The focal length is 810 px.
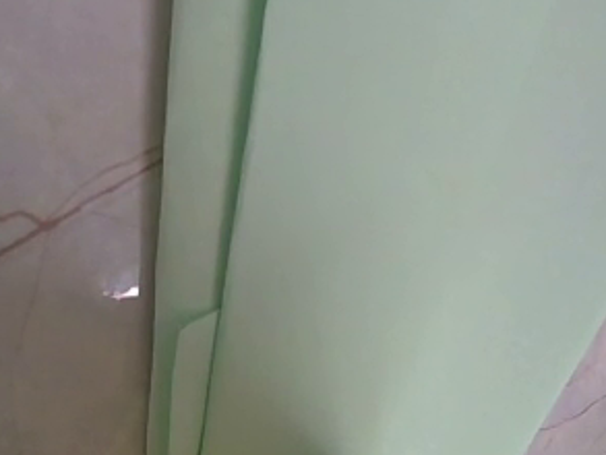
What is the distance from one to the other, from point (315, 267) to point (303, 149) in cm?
1.2

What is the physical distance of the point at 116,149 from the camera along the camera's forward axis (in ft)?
0.209

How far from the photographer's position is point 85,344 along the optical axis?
0.066m

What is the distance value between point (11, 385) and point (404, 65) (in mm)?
48

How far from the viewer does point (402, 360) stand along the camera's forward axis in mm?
96

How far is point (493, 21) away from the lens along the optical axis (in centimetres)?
9.1

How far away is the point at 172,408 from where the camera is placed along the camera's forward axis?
0.074m

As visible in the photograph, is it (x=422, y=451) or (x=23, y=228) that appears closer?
(x=23, y=228)

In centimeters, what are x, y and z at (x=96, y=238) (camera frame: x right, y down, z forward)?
(-1.6, 0.1, 6.4)

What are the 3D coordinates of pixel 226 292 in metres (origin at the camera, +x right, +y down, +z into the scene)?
(-0.007, 0.006, 0.074)

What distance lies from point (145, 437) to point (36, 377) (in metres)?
0.013

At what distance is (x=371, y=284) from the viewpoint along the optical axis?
88 mm

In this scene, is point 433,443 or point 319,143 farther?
point 433,443

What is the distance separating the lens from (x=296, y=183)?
2.99 inches

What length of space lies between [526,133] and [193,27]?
5.2cm

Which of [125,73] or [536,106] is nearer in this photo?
[125,73]

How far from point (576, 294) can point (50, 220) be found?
8.8cm

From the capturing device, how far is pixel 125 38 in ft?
0.203

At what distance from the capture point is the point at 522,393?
0.395 ft

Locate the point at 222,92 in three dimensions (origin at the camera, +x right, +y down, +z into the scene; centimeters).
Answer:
(-0.7, -1.1, 6.9)
